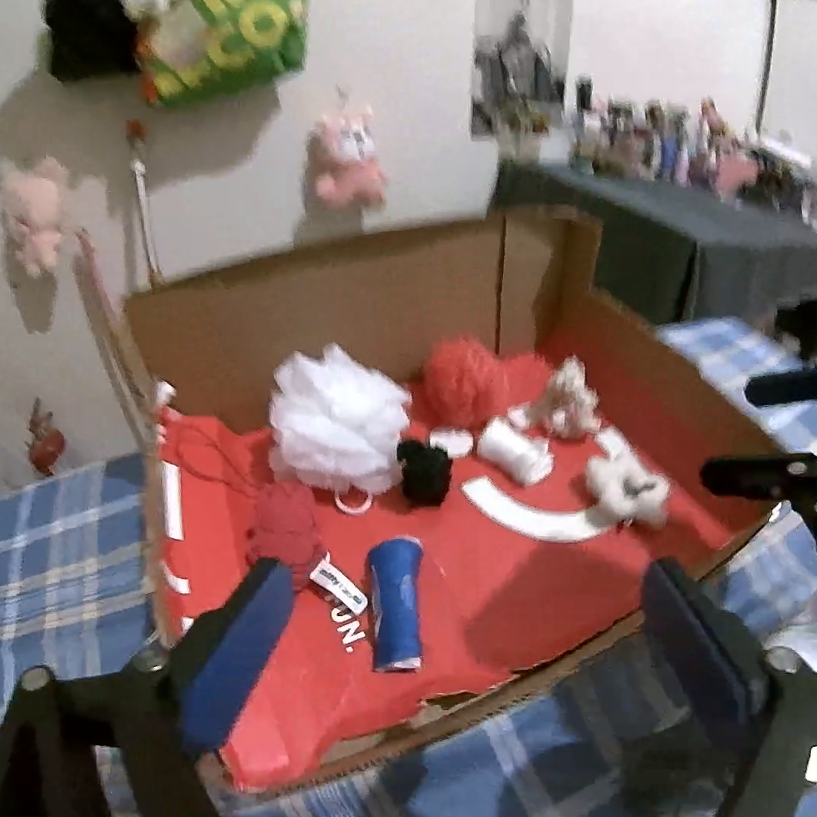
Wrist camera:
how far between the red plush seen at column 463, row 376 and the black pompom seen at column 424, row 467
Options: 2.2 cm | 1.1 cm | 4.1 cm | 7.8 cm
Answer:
7.8 cm
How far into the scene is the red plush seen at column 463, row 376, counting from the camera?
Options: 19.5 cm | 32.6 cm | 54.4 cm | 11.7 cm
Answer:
32.6 cm
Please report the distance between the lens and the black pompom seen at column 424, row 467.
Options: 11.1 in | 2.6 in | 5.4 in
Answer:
11.1 in
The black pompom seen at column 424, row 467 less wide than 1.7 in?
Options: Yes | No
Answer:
Yes
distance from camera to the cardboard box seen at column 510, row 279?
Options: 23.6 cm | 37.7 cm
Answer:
37.7 cm
